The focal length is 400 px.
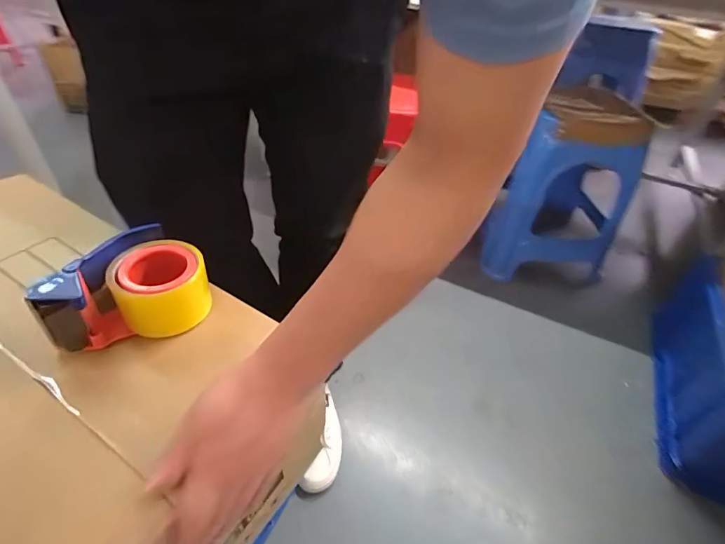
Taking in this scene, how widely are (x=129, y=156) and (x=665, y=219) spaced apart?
202.4 cm

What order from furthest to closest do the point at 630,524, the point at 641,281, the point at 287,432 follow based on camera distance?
the point at 641,281 → the point at 630,524 → the point at 287,432

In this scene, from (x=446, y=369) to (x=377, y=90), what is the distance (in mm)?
664

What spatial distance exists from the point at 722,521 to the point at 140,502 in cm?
111.9

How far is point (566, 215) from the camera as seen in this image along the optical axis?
1518mm

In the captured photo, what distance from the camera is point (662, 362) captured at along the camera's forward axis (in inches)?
42.35

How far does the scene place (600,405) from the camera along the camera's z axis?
0.97 metres

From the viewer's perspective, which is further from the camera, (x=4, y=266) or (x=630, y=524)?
(x=630, y=524)

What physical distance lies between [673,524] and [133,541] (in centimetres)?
101.2

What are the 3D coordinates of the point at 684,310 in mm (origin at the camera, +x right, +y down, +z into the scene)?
(818, 97, 1025)

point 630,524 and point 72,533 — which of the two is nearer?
point 72,533

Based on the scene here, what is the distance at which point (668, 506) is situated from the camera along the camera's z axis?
2.756ft

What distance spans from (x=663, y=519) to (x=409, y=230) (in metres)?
0.95

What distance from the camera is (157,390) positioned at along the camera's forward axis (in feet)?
1.23

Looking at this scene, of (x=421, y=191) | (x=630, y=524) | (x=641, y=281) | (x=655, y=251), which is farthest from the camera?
(x=655, y=251)

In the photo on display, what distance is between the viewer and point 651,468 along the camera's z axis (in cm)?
88.4

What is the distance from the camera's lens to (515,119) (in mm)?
243

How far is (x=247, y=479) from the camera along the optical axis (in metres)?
0.32

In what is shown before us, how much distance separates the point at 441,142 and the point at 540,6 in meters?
0.08

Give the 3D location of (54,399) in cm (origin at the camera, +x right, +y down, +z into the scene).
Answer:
(-27.0, 11.2, 35.4)

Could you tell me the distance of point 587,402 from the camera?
97.5 centimetres

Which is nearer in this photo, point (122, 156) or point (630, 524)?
point (122, 156)

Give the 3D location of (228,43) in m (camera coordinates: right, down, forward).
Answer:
(-0.152, -0.258, 0.457)
